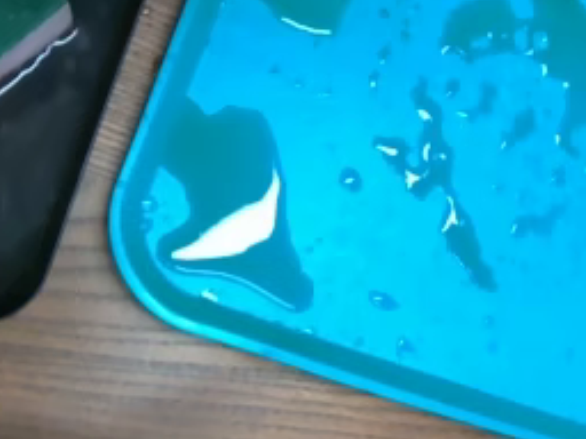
> need distance point x=404, y=195 to point x=410, y=360
I need it in metres. Just the number.
0.079
> How far is point x=564, y=76 away from point x=330, y=355? I need it in metres. Just the number.
0.193
> Check: point x=564, y=76 nearer than 0.87 m to camera? Answer yes or no.
Yes.
> What's the z-distance of point x=404, y=195 from the camera? I need it in metres. Just the number.
0.355
> Distance from point x=516, y=129 to point x=159, y=181? I need it in metres. Just the number.
0.180
